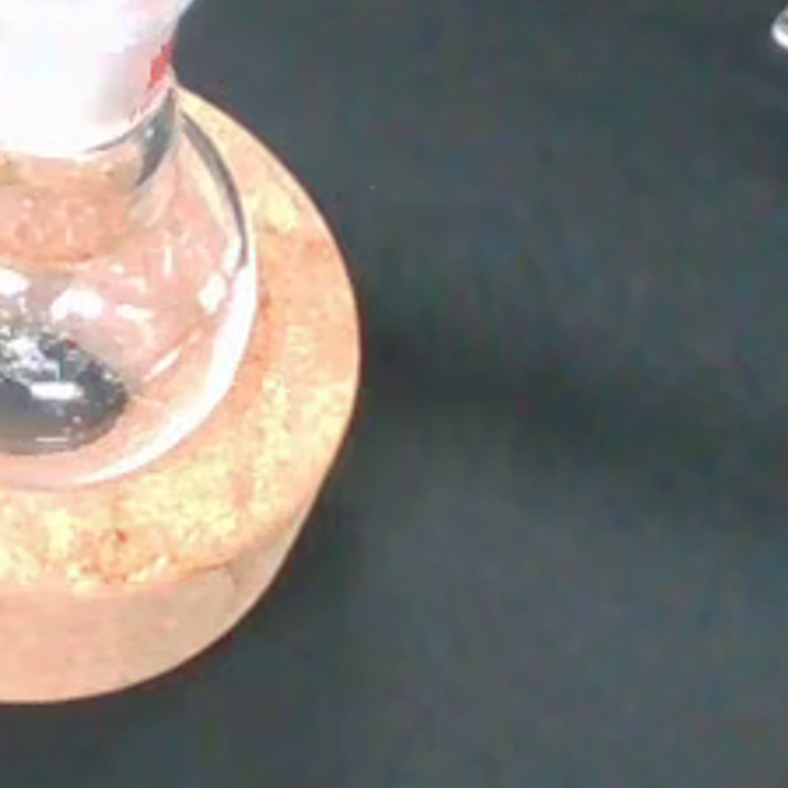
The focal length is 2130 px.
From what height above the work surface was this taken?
about 0.234 metres
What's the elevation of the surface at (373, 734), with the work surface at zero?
about 0.000 metres
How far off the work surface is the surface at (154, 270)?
about 0.044 metres
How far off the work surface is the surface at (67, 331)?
about 0.039 metres
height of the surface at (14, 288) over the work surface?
about 0.043 metres
